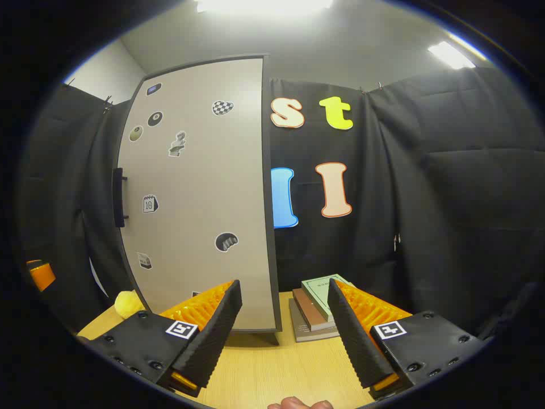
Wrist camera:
Operator: i need the depth for the point at column 302, row 134
A) 280.7 centimeters
B) 113.2 centimeters
C) 71.9 centimeters
D) 178.2 centimeters
Robot: B
Operator: Distance from the point at column 201, row 98 to the cabinet at column 199, row 193?
A) 3.1 centimeters
B) 6.3 centimeters
C) 12.6 centimeters
D) 25.2 centimeters
Robot: D
Operator: Could you estimate how far the cabinet at column 199, row 193 is from the camera?
A) 34.1 centimeters
B) 143.1 centimeters
C) 293.1 centimeters
D) 69.9 centimeters
Robot: A
Operator: Given the point at column 375, row 292 and the point at column 190, row 183, return the one closer to the camera.
A) the point at column 375, row 292
B) the point at column 190, row 183
Robot: B
Operator: Looking at this photo, what's the depth of the point at column 152, row 227?
A) 156.0 centimeters
B) 72.9 centimeters
C) 15.9 centimeters
D) 34.1 centimeters
Robot: D
